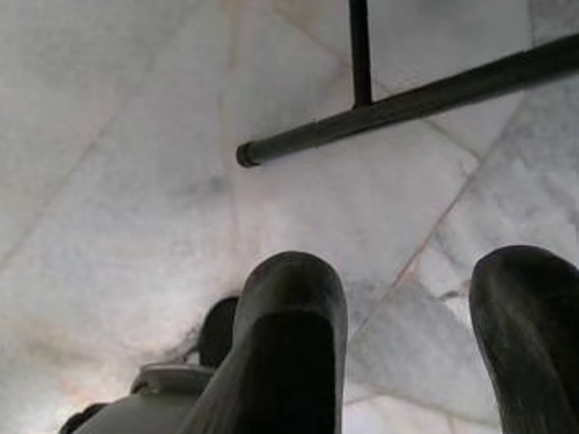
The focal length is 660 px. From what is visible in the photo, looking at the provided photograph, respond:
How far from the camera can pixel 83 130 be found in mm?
648

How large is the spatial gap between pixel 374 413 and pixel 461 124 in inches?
11.98

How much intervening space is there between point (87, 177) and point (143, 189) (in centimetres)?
5.6

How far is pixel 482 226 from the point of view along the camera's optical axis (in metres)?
0.655

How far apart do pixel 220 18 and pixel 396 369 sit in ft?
1.274

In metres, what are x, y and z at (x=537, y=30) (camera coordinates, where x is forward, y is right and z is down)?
(0.637, 0.244, -0.183)

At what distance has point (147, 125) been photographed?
648mm

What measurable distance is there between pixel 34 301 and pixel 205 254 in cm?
17.3

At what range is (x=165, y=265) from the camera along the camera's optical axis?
0.648 metres

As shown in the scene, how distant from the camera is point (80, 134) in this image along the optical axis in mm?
648

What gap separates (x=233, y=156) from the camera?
0.650 metres

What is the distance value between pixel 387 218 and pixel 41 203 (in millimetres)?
341

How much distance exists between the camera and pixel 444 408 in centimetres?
65.0

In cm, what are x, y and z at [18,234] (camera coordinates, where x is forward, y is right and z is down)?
(64.8, -26.4, 1.8)

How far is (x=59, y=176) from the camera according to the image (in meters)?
0.649

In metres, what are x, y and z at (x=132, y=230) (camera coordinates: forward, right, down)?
(0.649, -0.154, 0.014)

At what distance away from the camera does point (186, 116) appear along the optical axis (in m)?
0.647

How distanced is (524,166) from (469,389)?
9.19 inches
